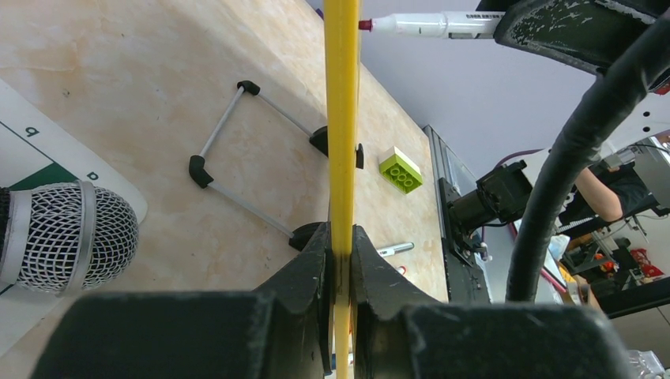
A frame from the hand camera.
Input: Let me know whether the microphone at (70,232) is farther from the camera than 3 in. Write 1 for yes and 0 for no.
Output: 1
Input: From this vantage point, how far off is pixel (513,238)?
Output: 86.7 cm.
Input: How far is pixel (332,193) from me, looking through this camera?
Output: 9.5 cm.
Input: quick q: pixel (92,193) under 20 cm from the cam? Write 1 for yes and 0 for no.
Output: 1
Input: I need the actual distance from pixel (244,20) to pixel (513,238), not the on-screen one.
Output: 78.9 cm.
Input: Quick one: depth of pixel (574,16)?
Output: 13.5 cm.
